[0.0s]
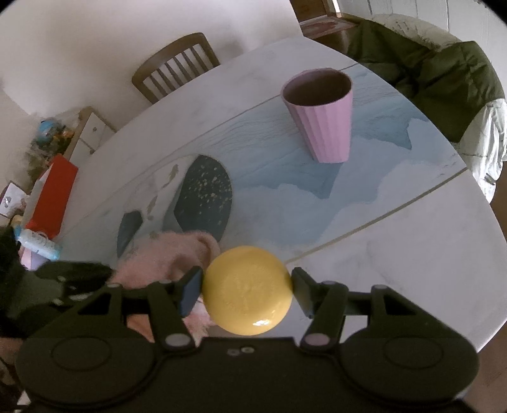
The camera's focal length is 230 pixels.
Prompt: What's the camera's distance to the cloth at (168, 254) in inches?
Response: 7.7 inches

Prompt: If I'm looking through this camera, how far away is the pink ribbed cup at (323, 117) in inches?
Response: 8.1 inches

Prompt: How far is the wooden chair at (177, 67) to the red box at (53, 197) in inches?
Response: 36.8 inches

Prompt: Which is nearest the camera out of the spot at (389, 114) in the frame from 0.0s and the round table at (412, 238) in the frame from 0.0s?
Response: The round table at (412, 238) in the frame from 0.0s

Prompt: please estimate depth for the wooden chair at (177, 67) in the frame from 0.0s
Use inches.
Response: 42.0 inches

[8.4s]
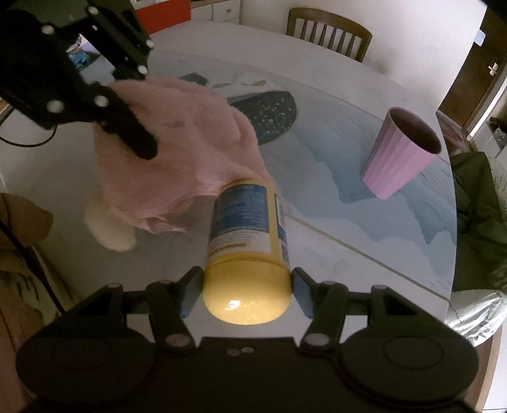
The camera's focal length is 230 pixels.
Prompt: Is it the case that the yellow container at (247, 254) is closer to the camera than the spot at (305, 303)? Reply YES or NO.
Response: NO

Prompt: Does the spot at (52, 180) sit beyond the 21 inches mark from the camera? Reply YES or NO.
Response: NO

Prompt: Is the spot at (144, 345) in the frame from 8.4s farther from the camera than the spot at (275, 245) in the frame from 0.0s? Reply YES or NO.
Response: NO

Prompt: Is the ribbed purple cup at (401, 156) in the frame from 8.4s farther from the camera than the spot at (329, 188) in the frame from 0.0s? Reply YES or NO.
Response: NO

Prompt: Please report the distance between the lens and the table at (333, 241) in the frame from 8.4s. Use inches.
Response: 9.4 inches

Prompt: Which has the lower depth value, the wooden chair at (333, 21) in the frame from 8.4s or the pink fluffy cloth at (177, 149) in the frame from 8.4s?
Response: The pink fluffy cloth

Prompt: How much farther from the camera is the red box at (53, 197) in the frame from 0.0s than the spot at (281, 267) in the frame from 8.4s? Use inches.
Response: 17.0 inches

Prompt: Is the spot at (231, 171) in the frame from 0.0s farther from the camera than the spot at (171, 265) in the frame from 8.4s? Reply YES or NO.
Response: YES

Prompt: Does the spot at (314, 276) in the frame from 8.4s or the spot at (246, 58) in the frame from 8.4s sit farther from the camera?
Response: The spot at (246, 58) in the frame from 8.4s

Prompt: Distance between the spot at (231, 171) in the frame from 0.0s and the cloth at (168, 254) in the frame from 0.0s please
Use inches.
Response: 7.2 inches

